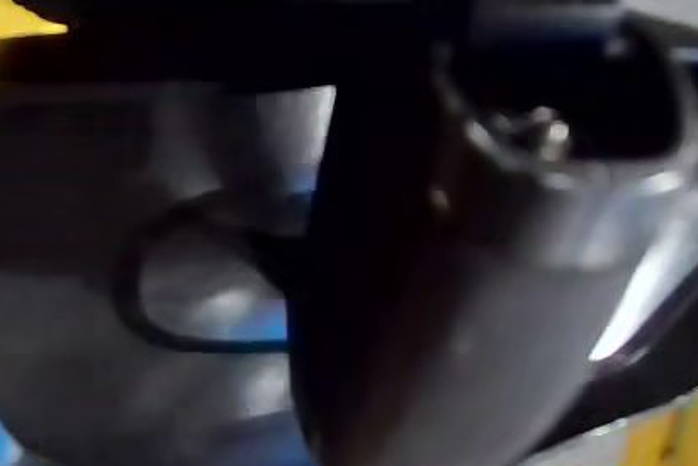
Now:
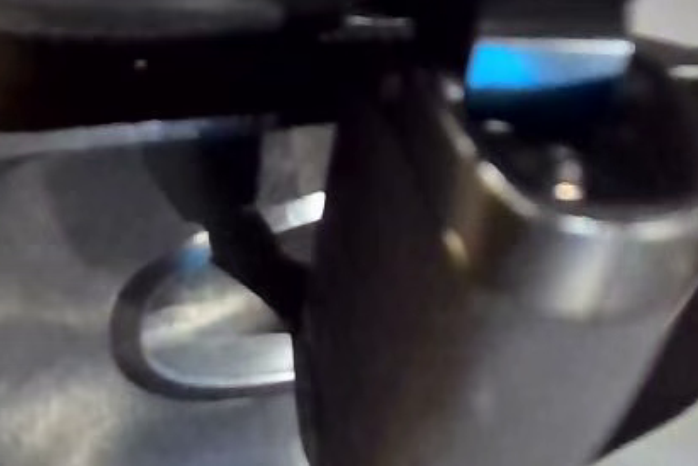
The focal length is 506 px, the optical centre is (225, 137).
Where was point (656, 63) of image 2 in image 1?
on the gripper
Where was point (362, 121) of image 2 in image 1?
on the gripper
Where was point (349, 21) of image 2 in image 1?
on the gripper
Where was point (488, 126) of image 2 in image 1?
on the gripper
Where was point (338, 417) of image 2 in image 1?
on the gripper
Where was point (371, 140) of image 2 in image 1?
on the gripper
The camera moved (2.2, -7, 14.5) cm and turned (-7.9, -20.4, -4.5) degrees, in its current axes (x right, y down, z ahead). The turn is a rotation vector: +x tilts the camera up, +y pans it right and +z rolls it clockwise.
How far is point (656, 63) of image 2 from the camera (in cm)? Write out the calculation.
In image 1: it moves with the camera, so can't triangulate
Depth by eye ≈ 5.2 cm
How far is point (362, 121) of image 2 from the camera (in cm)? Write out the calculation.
In image 1: it moves with the camera, so can't triangulate
Depth by eye ≈ 6.3 cm
